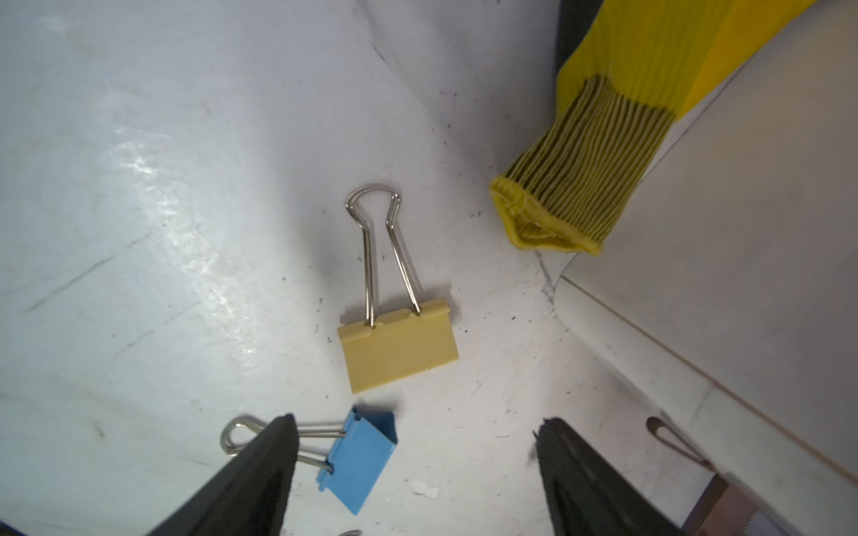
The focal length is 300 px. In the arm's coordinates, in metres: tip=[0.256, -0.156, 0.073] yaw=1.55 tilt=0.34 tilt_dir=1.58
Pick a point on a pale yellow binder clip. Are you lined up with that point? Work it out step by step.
Pale yellow binder clip: pixel (403, 343)
Going straight down, the gripper lands at: (386, 333)
Offset right in the image: about 0.008 m
Offset up in the image: about -0.006 m
Image right, in the arm's axes = (cos(yaw), sin(yaw)) = (cos(1.55), sin(1.55)) = (0.021, 1.000)
Image up, in the arm's axes = (-sin(yaw), cos(yaw)) = (-1.000, 0.021)
Move = offset right * image right + offset up * image up = 0.008 * (0.021, 1.000) + (-0.006) * (-1.000, 0.021) = (0.006, 0.008) m
Goal = tip + move = (0.256, -0.156) + (0.006, 0.008) = (0.262, -0.148) m
Distance to move = sqrt(0.006^2 + 0.008^2) = 0.010 m
Lined up (within 0.02 m)? 0.010 < 0.02, so yes
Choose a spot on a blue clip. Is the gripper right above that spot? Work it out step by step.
Blue clip: pixel (359, 456)
Going straight down, the gripper lands at: (386, 333)
Offset right in the image: about -0.020 m
Offset up in the image: about -0.069 m
Image right, in the arm's axes = (cos(yaw), sin(yaw)) = (cos(1.55), sin(1.55)) = (0.021, 1.000)
Image up, in the arm's axes = (-sin(yaw), cos(yaw)) = (-1.000, 0.021)
Move = offset right * image right + offset up * image up = -0.020 * (0.021, 1.000) + (-0.069) * (-1.000, 0.021) = (0.069, -0.021) m
Goal = tip + move = (0.256, -0.156) + (0.069, -0.021) = (0.325, -0.177) m
Distance to move = sqrt(0.069^2 + (-0.021)^2) = 0.072 m
Lined up (within 0.02 m)? 0.072 >= 0.02, so no
